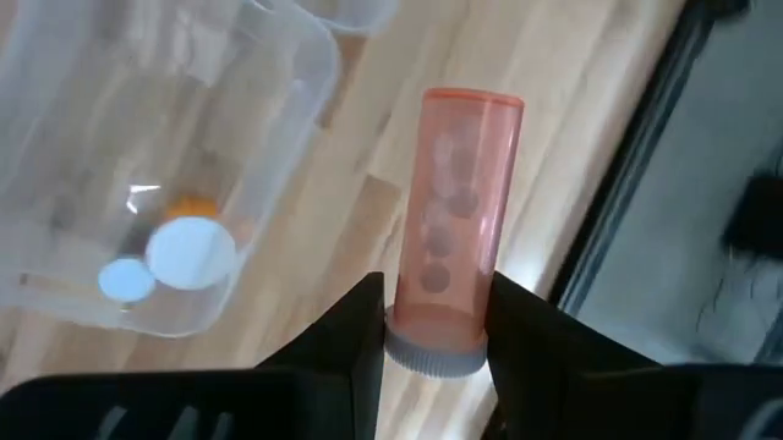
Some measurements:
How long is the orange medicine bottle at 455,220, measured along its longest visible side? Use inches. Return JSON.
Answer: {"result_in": 2.5}
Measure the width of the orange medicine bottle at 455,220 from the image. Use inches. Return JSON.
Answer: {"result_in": 0.8}
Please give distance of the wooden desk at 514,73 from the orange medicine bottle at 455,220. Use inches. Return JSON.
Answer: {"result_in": 13.0}
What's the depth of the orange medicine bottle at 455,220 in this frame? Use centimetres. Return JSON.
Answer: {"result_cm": 8.6}
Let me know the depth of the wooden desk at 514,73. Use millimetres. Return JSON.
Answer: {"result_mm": 370}
